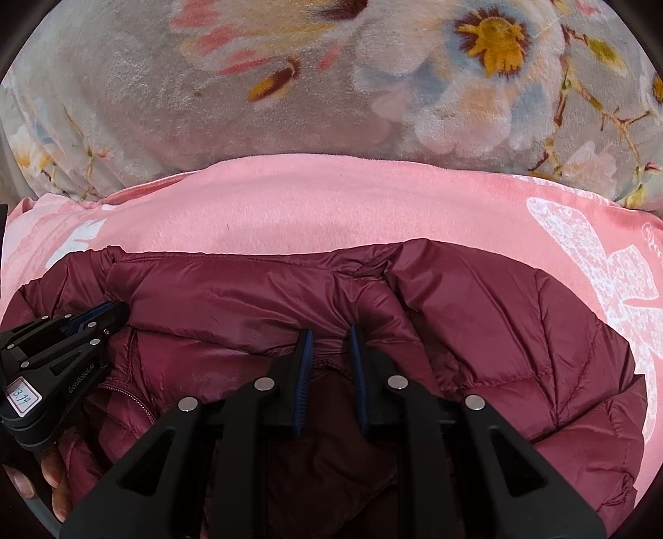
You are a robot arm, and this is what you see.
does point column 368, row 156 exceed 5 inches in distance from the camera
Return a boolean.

True

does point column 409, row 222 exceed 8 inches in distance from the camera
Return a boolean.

False

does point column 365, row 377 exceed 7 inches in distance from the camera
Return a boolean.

False

